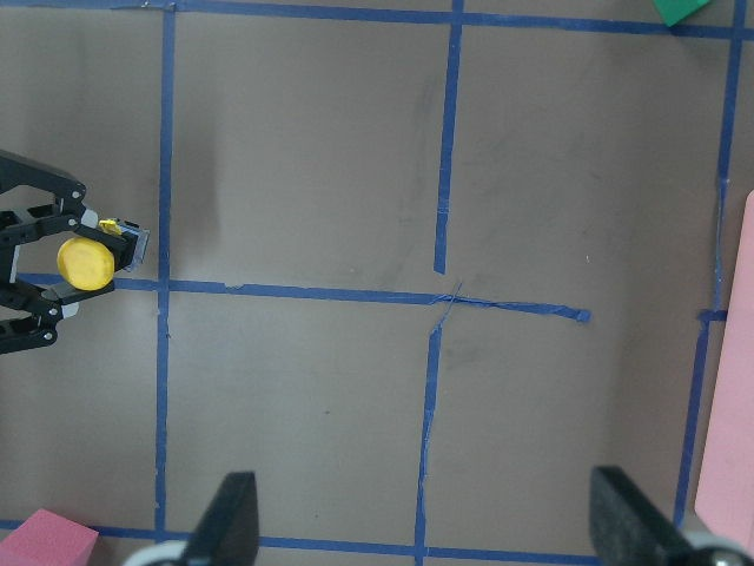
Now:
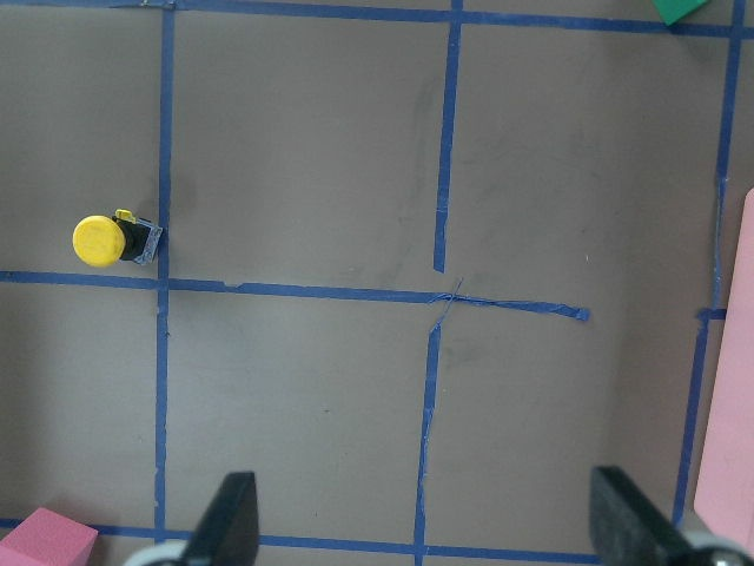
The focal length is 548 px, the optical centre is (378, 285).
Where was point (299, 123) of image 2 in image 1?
[300, 124]
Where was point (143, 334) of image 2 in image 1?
[143, 335]
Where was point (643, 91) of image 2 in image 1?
[644, 92]
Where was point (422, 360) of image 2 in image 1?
[422, 361]
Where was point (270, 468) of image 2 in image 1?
[270, 469]
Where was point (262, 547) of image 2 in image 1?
[261, 549]
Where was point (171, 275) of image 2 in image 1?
[171, 276]
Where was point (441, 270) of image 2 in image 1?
[441, 272]
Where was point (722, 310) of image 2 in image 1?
[723, 312]
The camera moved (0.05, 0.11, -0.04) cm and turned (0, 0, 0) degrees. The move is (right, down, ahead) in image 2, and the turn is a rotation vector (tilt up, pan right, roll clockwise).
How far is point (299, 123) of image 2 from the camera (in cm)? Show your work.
Same point in image 1: (300, 124)
Lens distortion: small
Without the rotation = (300, 124) rotated by (0, 0, 0) degrees = (300, 124)
Shift in x = 300 - 299 = 1 px, too small to triangulate
Depth by eye ≈ 46.4 cm
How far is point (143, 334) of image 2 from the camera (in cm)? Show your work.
Same point in image 1: (143, 335)
Lens distortion: small
Without the rotation = (143, 335) rotated by (0, 0, 0) degrees = (143, 335)
Shift in y = 335 - 334 = 1 px, too small to triangulate
Depth by eye ≈ 48.9 cm
